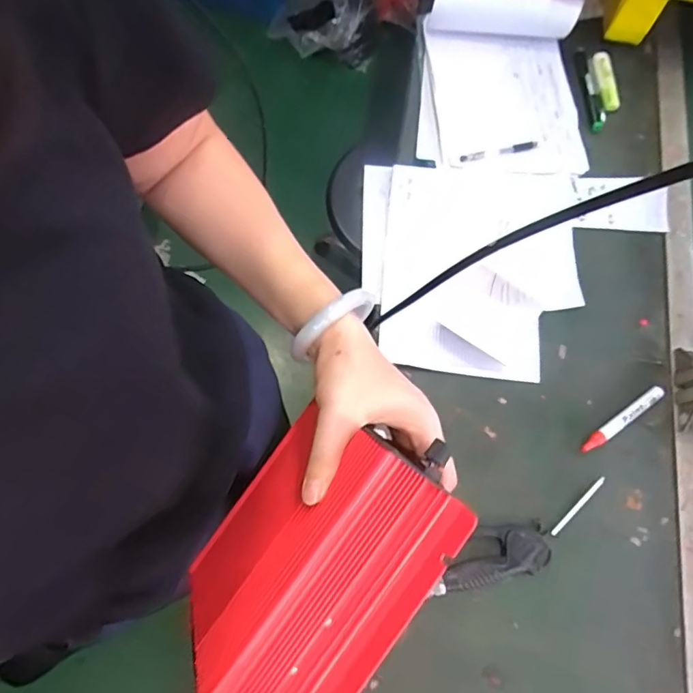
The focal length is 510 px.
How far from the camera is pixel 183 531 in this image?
36.8 cm

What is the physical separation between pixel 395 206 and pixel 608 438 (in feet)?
1.392

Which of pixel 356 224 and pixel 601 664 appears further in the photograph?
pixel 356 224

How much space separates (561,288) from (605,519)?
0.294m

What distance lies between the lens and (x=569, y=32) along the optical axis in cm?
78.3

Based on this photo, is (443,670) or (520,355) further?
(520,355)

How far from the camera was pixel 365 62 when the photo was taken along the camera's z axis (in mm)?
1531

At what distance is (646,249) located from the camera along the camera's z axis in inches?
28.30

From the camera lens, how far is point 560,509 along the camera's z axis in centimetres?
59.7

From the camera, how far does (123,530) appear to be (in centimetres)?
28.2

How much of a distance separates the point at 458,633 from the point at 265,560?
1.185 feet

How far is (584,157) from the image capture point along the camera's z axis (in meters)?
0.715

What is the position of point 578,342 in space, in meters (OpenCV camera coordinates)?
(0.310, -0.006, 0.684)

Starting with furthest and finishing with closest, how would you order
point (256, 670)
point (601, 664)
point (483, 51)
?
point (483, 51) > point (601, 664) > point (256, 670)

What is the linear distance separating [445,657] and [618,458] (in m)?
0.307

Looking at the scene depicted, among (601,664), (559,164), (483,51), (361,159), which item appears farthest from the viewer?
(361,159)

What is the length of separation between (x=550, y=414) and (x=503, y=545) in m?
0.173

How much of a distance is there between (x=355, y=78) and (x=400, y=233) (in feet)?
3.419

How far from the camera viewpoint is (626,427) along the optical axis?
0.627m

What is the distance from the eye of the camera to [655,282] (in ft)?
2.311

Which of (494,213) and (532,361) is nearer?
(532,361)

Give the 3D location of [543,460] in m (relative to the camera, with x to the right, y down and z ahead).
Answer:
(0.240, 0.138, 0.623)

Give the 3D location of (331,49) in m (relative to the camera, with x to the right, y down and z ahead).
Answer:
(-0.044, -0.856, 1.475)
